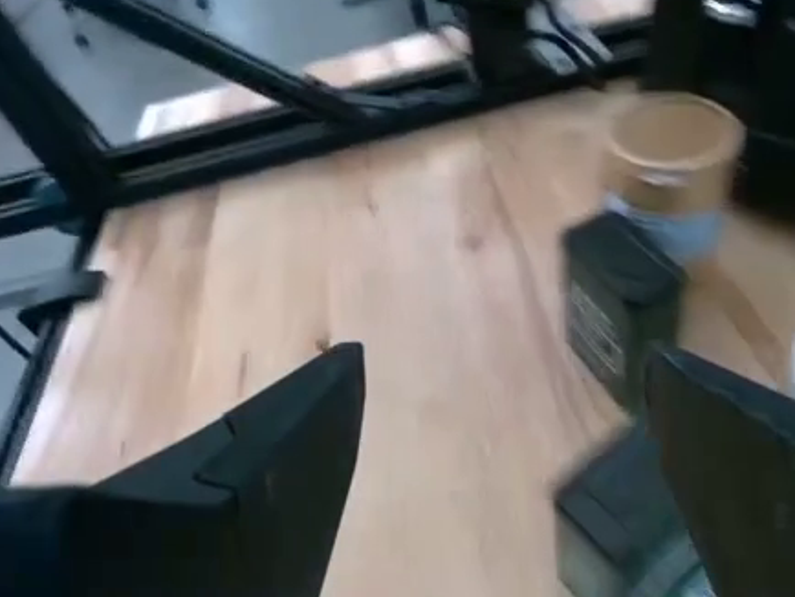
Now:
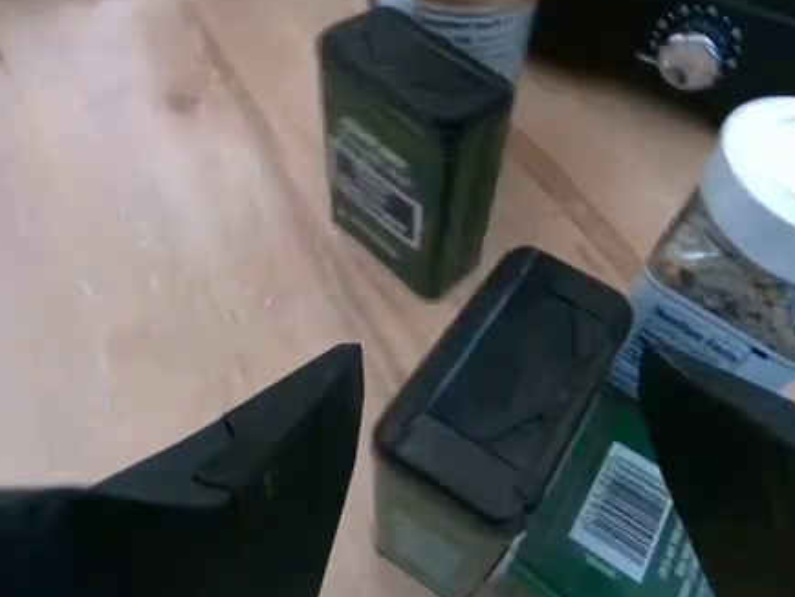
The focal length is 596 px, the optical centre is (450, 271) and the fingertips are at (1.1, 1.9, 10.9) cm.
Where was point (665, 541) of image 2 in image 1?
out of view
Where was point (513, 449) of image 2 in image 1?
[632, 519]
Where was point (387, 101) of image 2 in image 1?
[598, 282]
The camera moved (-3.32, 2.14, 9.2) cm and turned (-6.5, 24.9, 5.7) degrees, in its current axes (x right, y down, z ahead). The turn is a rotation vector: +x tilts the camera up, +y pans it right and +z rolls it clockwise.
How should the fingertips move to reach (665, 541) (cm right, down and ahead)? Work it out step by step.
In image 1: out of view, so can't triangulate
Estimated depth: about 14.4 cm
Right of the camera = (x - centre x) * depth / focal length = (665 - 450) * 14.4 / 596 = 5.2 cm
Down from the camera = (y - centre y) * depth / focal length = (541 - 271) * 14.4 / 596 = 6.5 cm
From the fingertips = (right, down, depth) - fingertips = (5.2, 6.5, 14.4) - (1.1, 1.9, 10.9) = (4.1, 4.6, 3.5) cm
Between the fingers? no
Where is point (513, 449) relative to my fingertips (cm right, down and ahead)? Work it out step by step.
In image 1: (632, 519)
Lens distortion: small
Corrected for the turn = (632, 519) rotated by (6.5, -24.9, -5.7) degrees = (384, 429)
Parallax in x = 384 - 513 = -129 px
Pixels from centre = 384 - 450 = -66 px
Depth = (focal length * move right - pixels from centre * move ahead) / parallax = (596 * (-3.32) - (-66) * 9.2) / (-129) = (-1978.72 - (-607.2)) / (-129) = -1371.52 / (-129) = 10.6 cm
Right of the camera = (x - centre x) * depth / focal length = (513 - 450) * 10.6 / 596 = 1.1 cm
Down from the camera = (y - centre y) * depth / focal length = (449 - 271) * 10.6 / 596 = 3.2 cm
From the fingertips = (right, down, depth) - fingertips = (1.1, 3.2, 10.6) - (1.1, 1.9, 10.9) = (0.0, 1.3, -0.3) cm
Between the fingers? maybe
